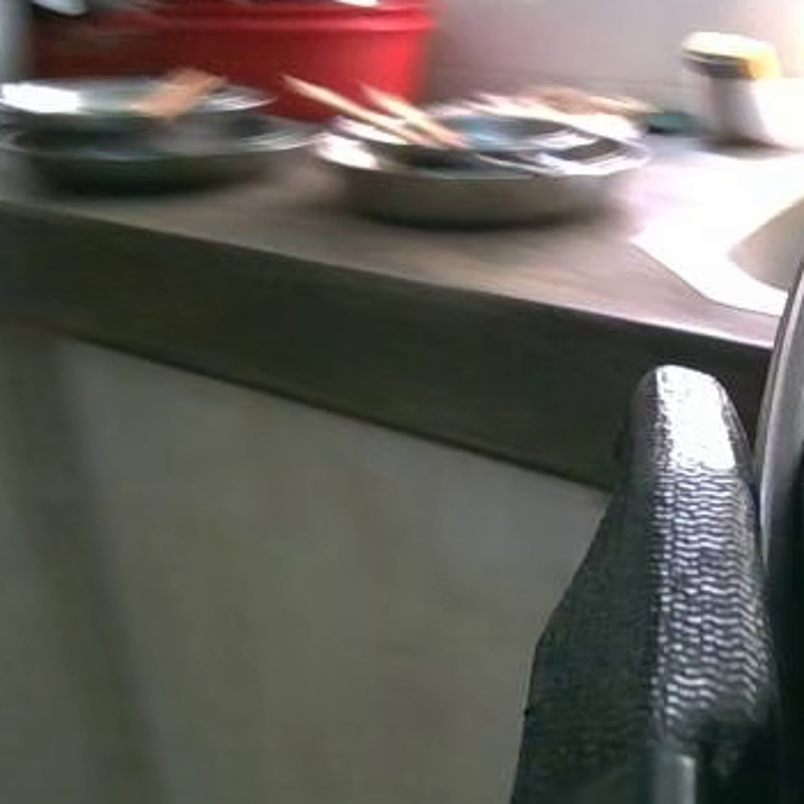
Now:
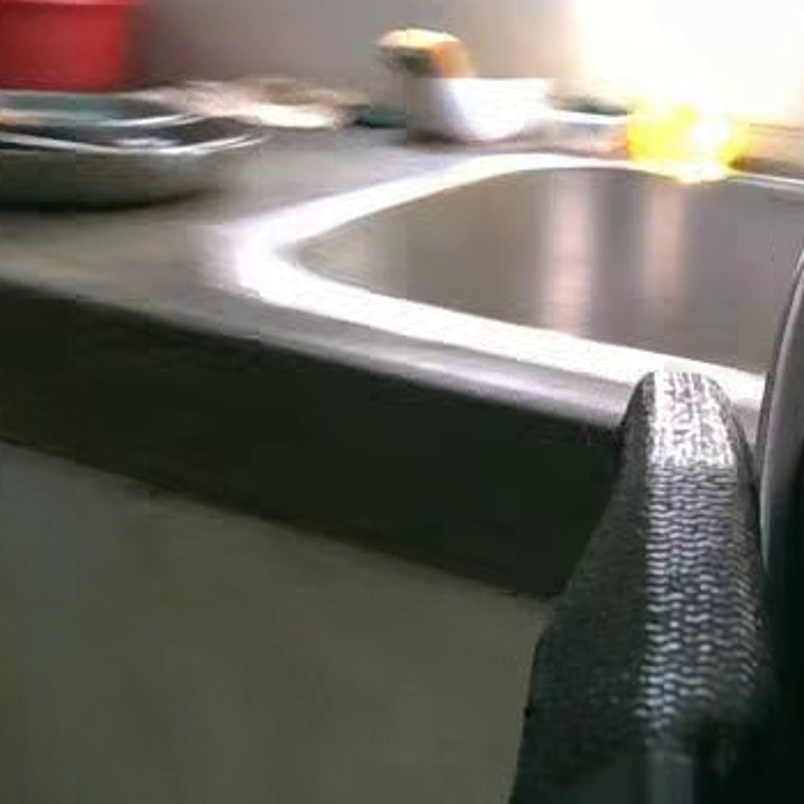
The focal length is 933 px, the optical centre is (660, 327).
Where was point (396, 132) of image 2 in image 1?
[691, 138]
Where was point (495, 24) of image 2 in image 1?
[771, 25]
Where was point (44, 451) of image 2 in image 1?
[506, 452]
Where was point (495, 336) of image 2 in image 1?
out of view
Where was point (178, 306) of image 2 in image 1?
[673, 322]
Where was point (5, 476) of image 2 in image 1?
[462, 474]
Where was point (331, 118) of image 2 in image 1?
[627, 126]
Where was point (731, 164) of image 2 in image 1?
out of view
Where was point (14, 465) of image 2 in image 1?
[472, 464]
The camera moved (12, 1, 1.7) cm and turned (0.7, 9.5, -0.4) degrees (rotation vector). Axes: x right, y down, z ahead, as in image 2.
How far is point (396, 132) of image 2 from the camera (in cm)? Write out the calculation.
In image 1: (691, 138)
Lens distortion: small
Without the rotation = (691, 138) rotated by (-0.7, -9.5, 0.4) degrees = (537, 148)
Disparity in x = 537 - 396 = 141 px
Pixels from centre = 537 - 660 = -123 px
Depth = (focal length · move right - pixels from centre · move ahead) / disparity = (933 · 12 - (-123) · 1.7) / 141 = (11196 - (-209.1)) / 141 = 11405.1 / 141 = 80.9 cm
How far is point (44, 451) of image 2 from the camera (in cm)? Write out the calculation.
In image 1: (506, 452)
Lens distortion: small
Without the rotation = (506, 452) rotated by (-0.7, -9.5, 0.4) degrees = (340, 468)
Disparity in x = 340 - 44 = 296 px
Pixels from centre = 340 - 660 = -320 px
Depth = (focal length · move right - pixels from centre · move ahead) / disparity = (933 · 12 - (-320) · 1.7) / 296 = (11196 - (-544)) / 296 = 11740 / 296 = 39.7 cm
